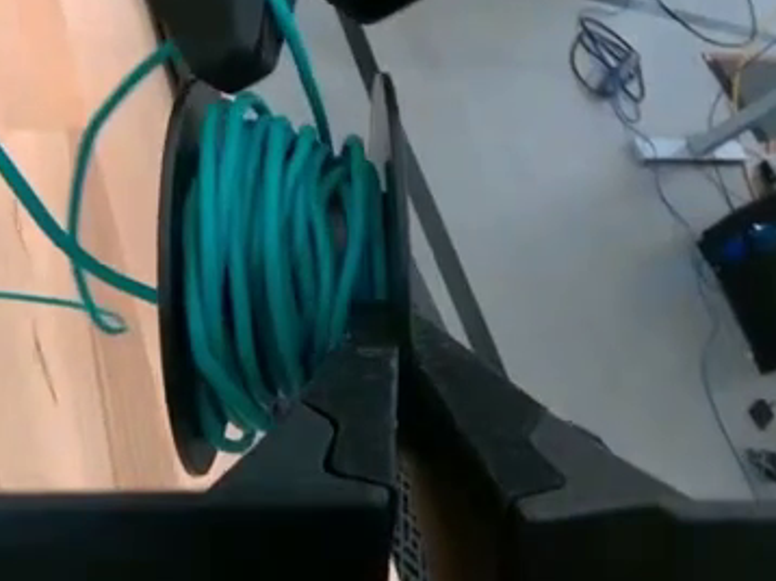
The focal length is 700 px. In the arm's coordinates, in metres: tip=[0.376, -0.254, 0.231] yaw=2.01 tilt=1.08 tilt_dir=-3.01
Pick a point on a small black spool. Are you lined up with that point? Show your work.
Small black spool: at (196, 456)
Going straight down, the gripper lands at: (70, 577)
Gap right in the image ≈ -0.019 m, ignoring height (the point only appears right of the landing spot because of the viewpoint)
Gap up in the image ≈ -0.010 m, ignoring height (the point only appears above the landing spot because of the viewpoint)
Image right, in the arm's axes = (cos(yaw), sin(yaw)) = (cos(2.01), sin(2.01)) = (-0.425, 0.905)
Image up, in the arm's axes = (-sin(yaw), cos(yaw)) = (-0.905, -0.425)
Move = gap right · image right + gap up · image up = -0.019 · (-0.425, 0.905) + (-0.010) · (-0.905, -0.425) = (0.017, -0.013) m
Goal = tip + move = (0.376, -0.254) + (0.017, -0.013) = (0.393, -0.267) m
Distance to move = √(0.017² + (-0.013)²) = 0.021 m
Lined up (within 0.02 m)? 0.021 ≥ 0.02, so no
